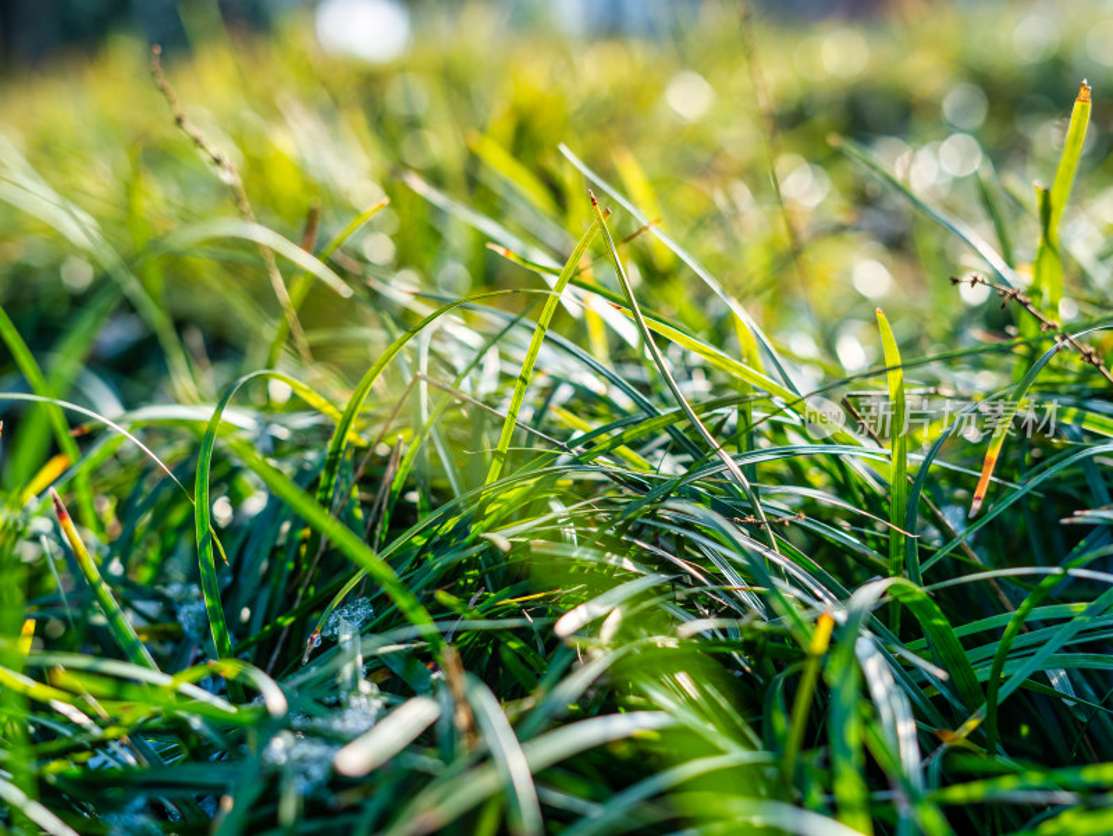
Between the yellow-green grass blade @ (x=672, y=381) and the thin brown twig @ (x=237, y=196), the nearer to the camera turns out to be the yellow-green grass blade.
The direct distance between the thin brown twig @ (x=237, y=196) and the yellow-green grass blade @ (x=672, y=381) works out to 17 cm.
